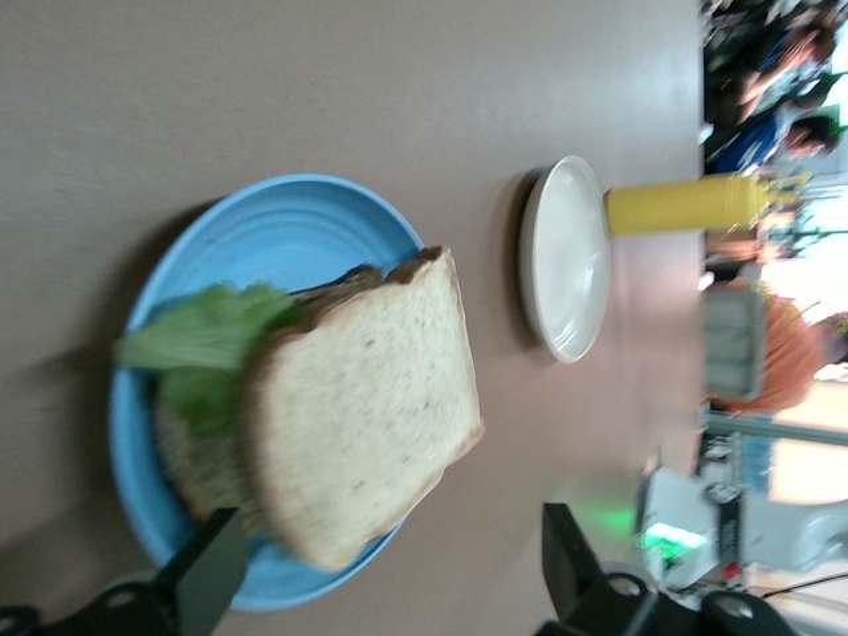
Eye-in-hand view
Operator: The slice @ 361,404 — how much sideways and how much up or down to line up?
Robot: Left 1.7 centimeters, up 2.5 centimeters
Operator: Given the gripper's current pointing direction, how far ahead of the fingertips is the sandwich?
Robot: 3.1 centimeters
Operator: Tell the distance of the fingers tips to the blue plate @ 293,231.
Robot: 14.5 centimeters
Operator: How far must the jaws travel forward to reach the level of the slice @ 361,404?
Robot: 4.9 centimeters
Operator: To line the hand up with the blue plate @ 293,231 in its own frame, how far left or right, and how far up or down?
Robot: Left 5.4 centimeters, up 9.9 centimeters
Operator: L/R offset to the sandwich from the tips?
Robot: Left 3.2 centimeters
